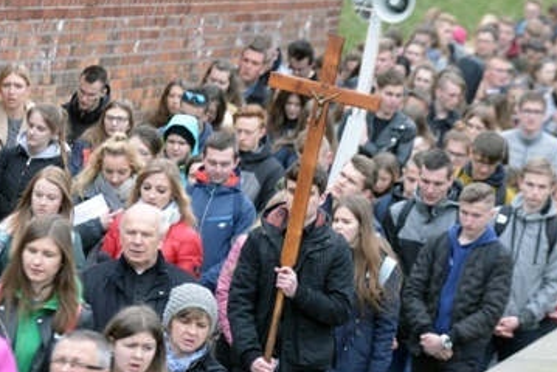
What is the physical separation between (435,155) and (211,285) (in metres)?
1.67

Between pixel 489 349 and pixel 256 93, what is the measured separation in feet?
16.6

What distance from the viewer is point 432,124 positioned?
1022 inches

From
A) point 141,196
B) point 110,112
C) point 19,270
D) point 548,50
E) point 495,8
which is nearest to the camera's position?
point 19,270

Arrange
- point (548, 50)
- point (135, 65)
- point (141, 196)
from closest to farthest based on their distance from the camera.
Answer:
point (141, 196), point (135, 65), point (548, 50)

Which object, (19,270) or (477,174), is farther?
(477,174)

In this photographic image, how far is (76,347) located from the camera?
442 inches

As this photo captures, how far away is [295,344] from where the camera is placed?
16042 mm

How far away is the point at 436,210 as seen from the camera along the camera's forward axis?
19.0 metres

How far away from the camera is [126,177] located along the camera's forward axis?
1779 centimetres

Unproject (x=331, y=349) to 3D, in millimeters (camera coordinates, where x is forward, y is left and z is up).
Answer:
(16241, -250, -777)

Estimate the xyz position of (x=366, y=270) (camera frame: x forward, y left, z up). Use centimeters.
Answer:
(1716, -44, -42)

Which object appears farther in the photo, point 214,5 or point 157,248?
point 214,5

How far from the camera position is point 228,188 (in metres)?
18.0

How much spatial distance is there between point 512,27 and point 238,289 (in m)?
20.6

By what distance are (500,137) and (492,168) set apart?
19 centimetres

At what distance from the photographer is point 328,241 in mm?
15991

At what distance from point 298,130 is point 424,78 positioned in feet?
15.6

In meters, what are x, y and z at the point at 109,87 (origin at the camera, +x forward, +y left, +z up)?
(21.18, 1.05, 0.61)

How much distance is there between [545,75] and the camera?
30.6 m

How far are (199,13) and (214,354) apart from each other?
8515mm

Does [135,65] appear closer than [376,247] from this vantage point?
No

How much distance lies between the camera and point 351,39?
37.7 metres
